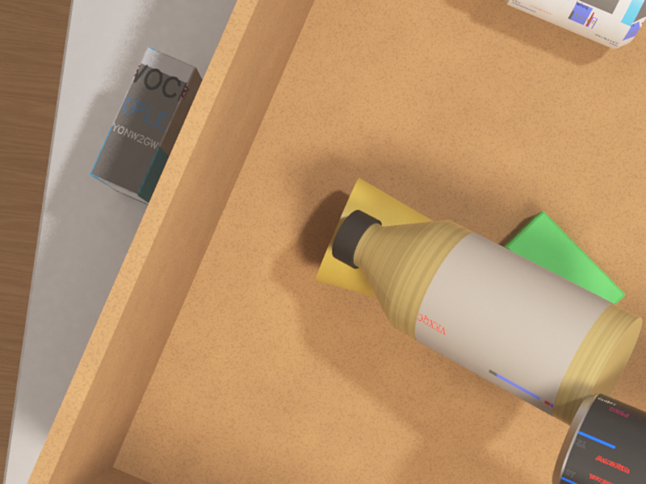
Looking at this photo, what's the depth of the box at column 147, row 125 in cm? Just the number.
Answer:
70.9
Looking at this photo, what's the depth of the bottle at column 492, row 310 in cm? Just the number.
Answer:
65.2
Looking at this photo, what's the depth of point column 384, row 25 in cm? Just the number.
Answer:
80.4
Looking at this photo, what's the depth of point column 567, row 200 in cm? Just the number.
Answer:
79.7
Looking at this photo, what's the depth of point column 557, row 426 in cm? Just the number.
Answer:
78.9
